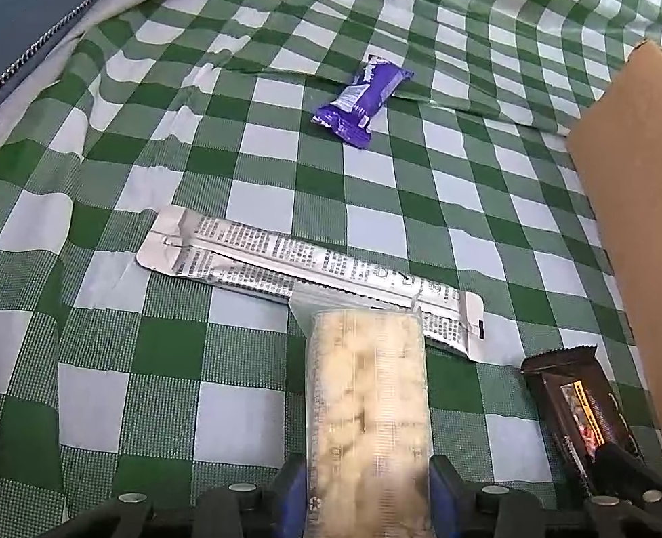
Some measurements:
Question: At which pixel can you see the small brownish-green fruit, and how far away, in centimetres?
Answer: Can't see any small brownish-green fruit

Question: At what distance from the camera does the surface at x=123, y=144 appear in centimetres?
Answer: 25.7 centimeters

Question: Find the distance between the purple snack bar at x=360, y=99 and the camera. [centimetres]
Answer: 31.4 centimeters

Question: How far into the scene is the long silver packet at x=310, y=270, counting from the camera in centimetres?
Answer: 22.6 centimeters

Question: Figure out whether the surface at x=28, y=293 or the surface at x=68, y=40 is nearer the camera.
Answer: The surface at x=28, y=293

